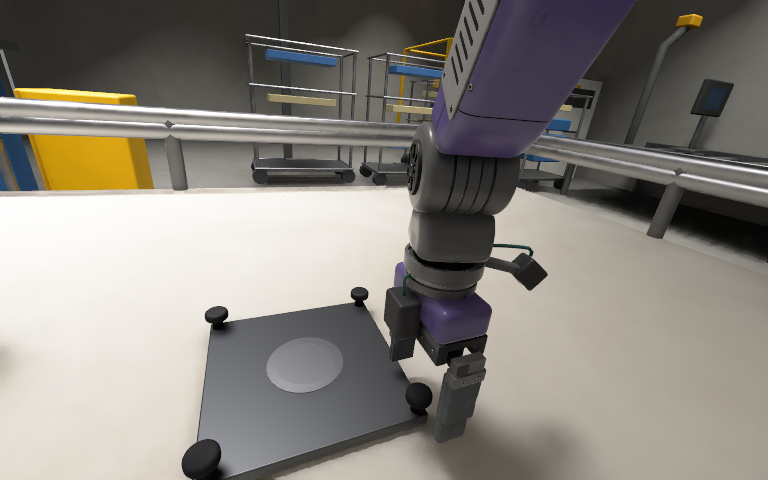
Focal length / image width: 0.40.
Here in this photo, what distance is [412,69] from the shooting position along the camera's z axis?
13.139 feet

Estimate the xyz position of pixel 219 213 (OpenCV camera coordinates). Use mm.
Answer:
(-444, -72, 876)

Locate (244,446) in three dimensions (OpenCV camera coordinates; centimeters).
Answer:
(-12.7, 18.8, 29.6)

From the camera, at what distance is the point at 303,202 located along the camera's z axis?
1.027 m

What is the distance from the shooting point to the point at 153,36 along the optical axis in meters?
5.874

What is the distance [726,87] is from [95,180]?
698.7 cm

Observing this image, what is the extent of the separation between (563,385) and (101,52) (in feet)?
26.860

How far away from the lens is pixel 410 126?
4.068 ft

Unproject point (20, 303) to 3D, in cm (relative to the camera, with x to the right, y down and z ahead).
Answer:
(-52.9, 9.2, 47.2)

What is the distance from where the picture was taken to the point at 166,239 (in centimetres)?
70.4

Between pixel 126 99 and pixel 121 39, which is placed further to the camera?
pixel 121 39

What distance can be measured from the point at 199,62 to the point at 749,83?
8683mm

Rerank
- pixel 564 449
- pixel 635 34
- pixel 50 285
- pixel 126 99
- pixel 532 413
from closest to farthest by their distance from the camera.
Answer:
1. pixel 564 449
2. pixel 532 413
3. pixel 50 285
4. pixel 126 99
5. pixel 635 34

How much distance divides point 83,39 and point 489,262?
26.878 ft

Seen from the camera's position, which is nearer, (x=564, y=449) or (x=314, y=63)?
(x=564, y=449)

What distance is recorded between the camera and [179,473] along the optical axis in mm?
283

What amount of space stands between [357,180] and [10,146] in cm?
339.4

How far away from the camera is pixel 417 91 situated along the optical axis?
808.8cm

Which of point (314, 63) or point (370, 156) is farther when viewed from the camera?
point (370, 156)

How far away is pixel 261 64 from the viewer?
6.651m

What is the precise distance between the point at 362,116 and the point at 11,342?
8.043m

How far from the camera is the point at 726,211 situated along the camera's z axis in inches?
178.47

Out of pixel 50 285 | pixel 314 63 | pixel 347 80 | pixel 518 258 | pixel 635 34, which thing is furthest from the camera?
pixel 347 80
